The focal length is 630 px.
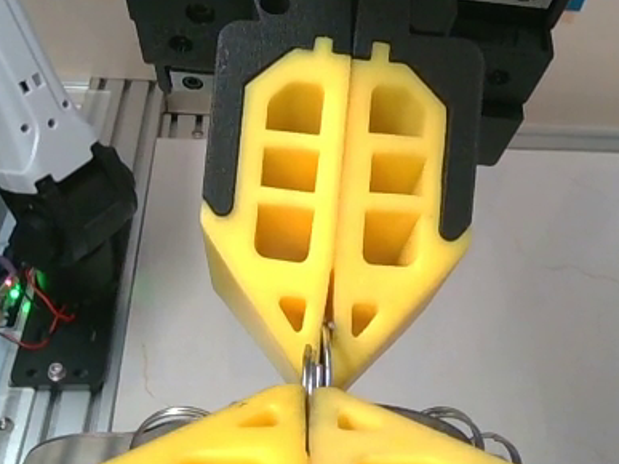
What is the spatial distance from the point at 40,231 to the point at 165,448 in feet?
1.301

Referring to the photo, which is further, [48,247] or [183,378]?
[183,378]

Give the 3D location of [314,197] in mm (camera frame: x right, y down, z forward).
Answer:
(1, -6, 115)

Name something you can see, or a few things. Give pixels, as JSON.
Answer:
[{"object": "keyring", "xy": [315, 362]}]

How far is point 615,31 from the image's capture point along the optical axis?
2.490ft

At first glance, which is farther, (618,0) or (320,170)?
(618,0)

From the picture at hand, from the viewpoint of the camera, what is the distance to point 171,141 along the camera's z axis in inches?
27.37

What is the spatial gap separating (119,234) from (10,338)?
0.381 feet

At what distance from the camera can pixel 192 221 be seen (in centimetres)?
61.8

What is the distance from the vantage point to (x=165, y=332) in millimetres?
531

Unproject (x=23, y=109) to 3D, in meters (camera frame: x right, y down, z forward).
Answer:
(-0.182, -0.078, 0.393)

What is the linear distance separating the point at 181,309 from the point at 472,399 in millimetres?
254

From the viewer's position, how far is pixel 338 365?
11.2 cm

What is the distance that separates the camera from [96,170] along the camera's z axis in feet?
1.465

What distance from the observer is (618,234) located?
2.188 ft

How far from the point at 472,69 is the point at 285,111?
0.038 meters

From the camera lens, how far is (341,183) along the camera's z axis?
0.117 meters

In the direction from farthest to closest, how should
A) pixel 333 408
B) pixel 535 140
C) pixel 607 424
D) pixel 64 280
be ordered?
1. pixel 535 140
2. pixel 607 424
3. pixel 64 280
4. pixel 333 408
